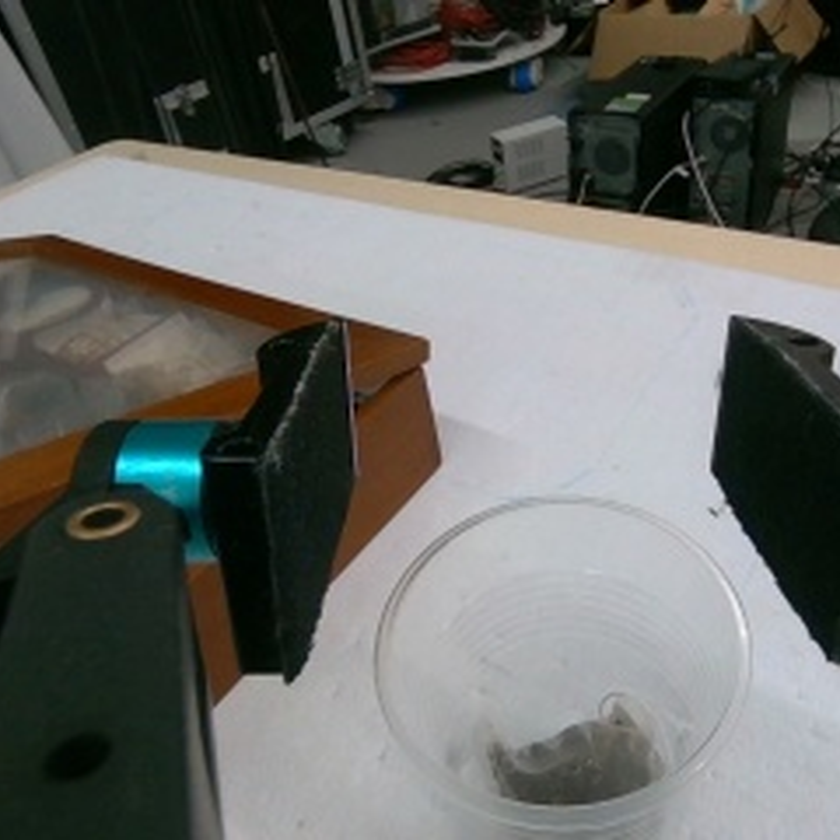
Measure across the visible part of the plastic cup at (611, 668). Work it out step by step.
Real size ~ 6.7 cm
Opposite edges: (376, 663), (746, 672)
Size in the image = sqrt((746 - 376)**2 + (672 - 663)**2) = 370 px
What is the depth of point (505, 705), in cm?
18.4
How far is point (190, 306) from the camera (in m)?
0.348
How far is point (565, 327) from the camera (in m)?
0.388
